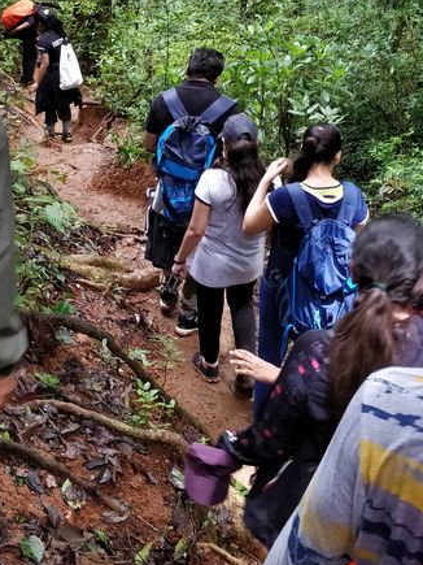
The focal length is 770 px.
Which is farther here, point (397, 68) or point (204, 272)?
point (397, 68)

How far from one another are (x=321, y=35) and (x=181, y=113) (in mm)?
5865

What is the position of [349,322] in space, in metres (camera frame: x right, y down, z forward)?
(0.41, 0.11, 2.33)

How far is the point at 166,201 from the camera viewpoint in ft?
18.6

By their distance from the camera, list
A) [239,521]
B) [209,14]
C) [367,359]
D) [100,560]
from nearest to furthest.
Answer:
[367,359] < [100,560] < [239,521] < [209,14]

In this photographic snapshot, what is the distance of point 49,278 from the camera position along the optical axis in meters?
5.58

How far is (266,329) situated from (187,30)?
6.46 metres

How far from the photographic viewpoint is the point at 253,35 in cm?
773

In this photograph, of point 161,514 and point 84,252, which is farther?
point 84,252

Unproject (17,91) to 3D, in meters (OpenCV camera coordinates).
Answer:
(-2.92, -2.86, 11.34)

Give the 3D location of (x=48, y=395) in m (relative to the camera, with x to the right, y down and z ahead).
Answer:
(-0.91, 0.61, 4.52)

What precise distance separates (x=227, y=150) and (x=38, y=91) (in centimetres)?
549

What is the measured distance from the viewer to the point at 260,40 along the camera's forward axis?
7.77 m

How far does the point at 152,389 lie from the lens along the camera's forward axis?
5354mm

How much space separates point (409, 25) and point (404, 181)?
3250 mm

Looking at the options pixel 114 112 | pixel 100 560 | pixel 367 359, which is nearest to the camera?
pixel 367 359

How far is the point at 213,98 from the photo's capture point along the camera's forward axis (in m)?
5.24

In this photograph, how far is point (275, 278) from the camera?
407 centimetres

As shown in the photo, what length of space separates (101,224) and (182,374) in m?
2.72

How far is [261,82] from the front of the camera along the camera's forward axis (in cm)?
798

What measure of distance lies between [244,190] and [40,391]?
1.66m

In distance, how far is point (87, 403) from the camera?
15.4 feet

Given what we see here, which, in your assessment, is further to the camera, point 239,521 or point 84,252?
point 84,252
